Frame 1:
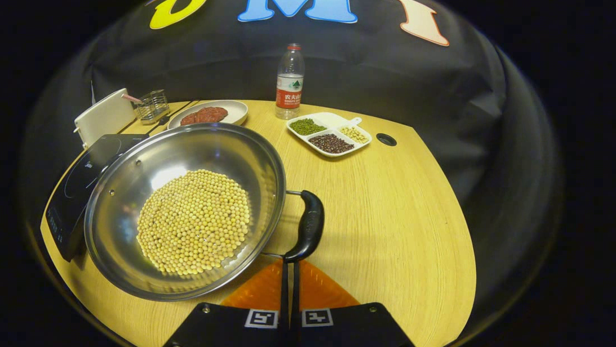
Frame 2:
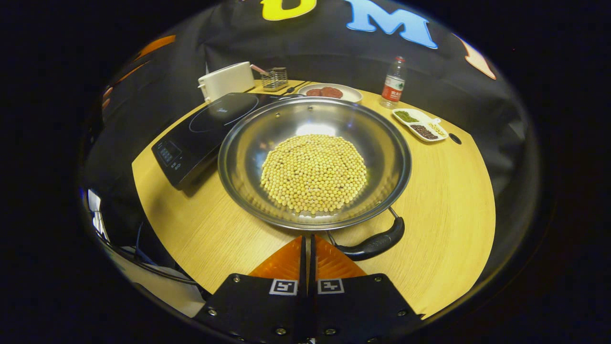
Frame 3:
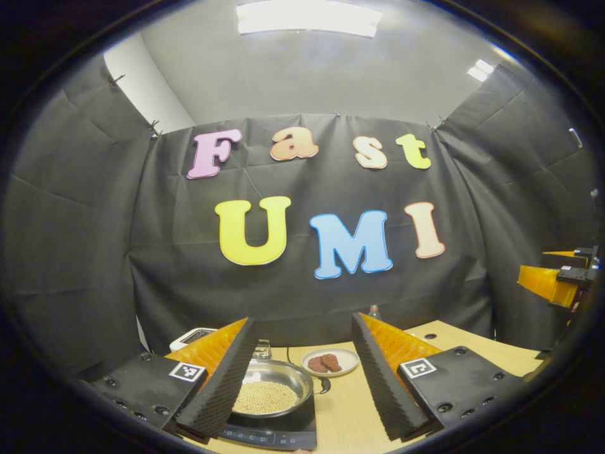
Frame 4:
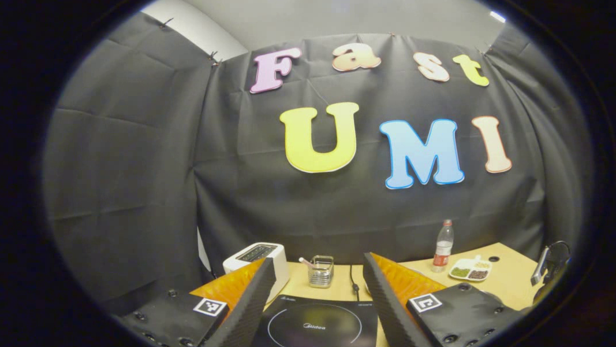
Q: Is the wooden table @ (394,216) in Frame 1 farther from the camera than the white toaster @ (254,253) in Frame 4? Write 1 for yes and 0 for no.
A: 0
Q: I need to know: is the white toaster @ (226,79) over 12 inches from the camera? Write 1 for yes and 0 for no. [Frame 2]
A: 1
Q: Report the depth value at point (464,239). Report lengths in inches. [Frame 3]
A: 31.0
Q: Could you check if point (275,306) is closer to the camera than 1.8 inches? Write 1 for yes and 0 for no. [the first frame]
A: 0
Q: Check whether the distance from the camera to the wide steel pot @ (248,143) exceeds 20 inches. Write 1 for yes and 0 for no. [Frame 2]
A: 0
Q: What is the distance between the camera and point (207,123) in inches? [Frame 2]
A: 11.5
